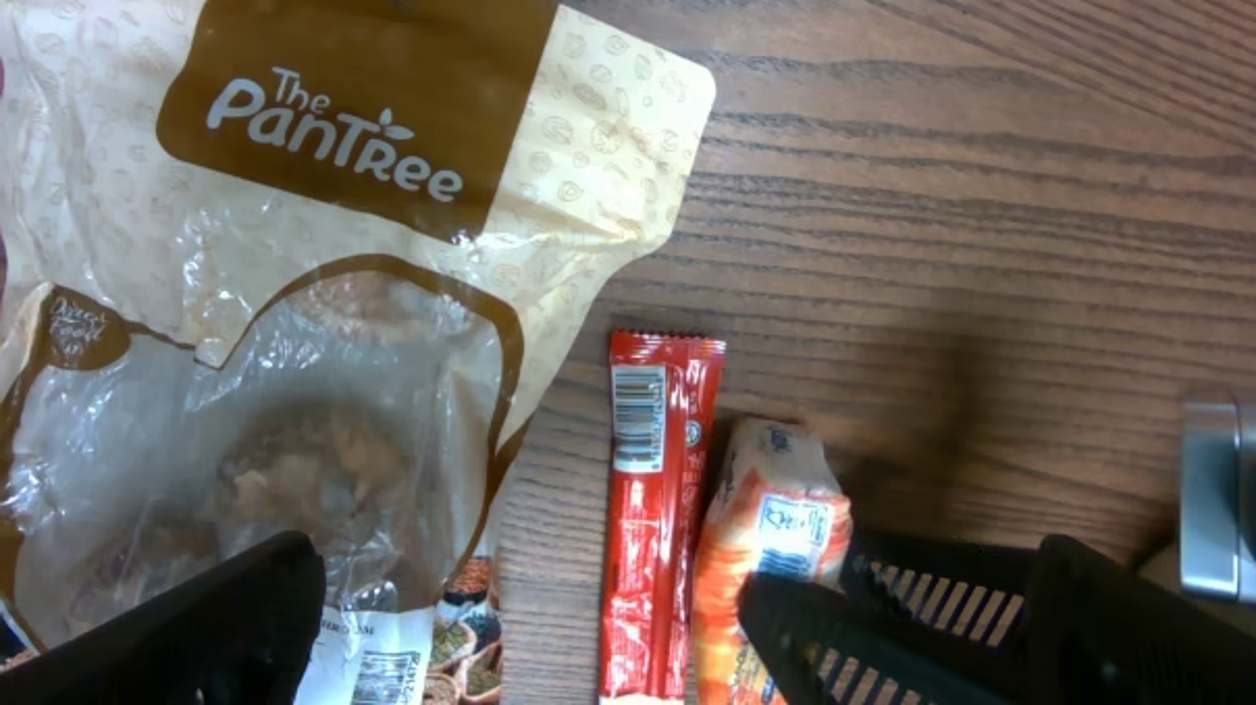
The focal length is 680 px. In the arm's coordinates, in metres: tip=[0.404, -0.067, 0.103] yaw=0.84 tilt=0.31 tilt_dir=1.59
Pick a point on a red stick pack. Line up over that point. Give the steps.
Red stick pack: pixel (662, 364)
Where the gripper would land: (578, 358)
Offset right in the picture ≈ 0.023 m
Offset up in the picture ≈ -0.001 m
Picture right, in the arm's axes = (cos(yaw), sin(yaw)) = (cos(0.84), sin(0.84)) = (0.667, 0.745)
Picture up, in the arm's axes = (-sin(yaw), cos(yaw)) = (-0.745, 0.667)
Move = offset right · picture right + offset up · picture up = 0.023 · (0.667, 0.745) + (-0.001) · (-0.745, 0.667) = (0.016, 0.016) m
Target = tip + move = (0.404, -0.067) + (0.016, 0.016) = (0.420, -0.051) m
Length of the move = √(0.016² + 0.016²) = 0.023 m
Already lined up (within 0.02 m)? 0.023 ≥ 0.02, so no
